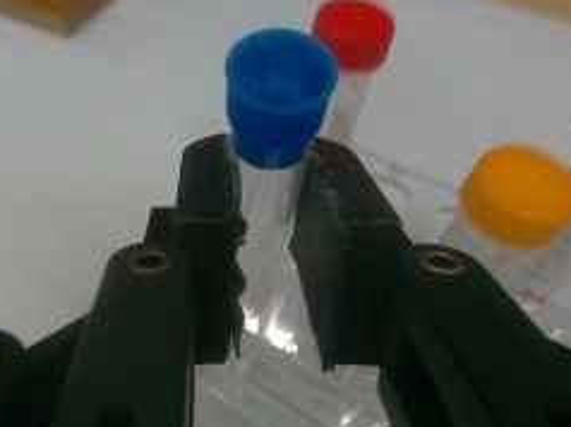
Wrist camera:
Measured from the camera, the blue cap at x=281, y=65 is 6.6 cm away.
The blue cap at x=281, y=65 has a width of 1.2 cm.
